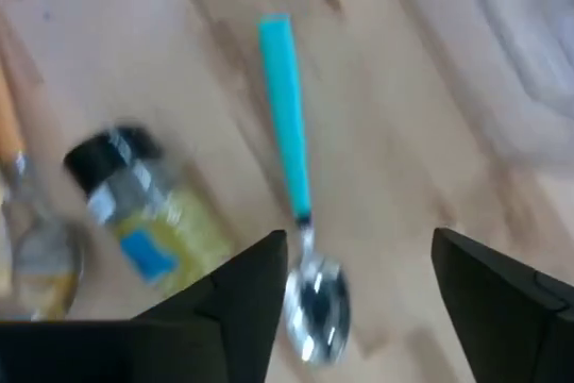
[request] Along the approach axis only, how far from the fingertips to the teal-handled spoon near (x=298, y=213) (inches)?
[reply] 3.2 in
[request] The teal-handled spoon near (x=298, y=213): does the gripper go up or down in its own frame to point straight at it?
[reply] down
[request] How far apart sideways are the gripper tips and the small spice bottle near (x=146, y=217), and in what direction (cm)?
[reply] left 9.8 cm
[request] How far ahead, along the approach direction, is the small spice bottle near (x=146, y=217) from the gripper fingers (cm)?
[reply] 4.9 cm
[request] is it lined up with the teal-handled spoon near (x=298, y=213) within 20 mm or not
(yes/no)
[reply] no
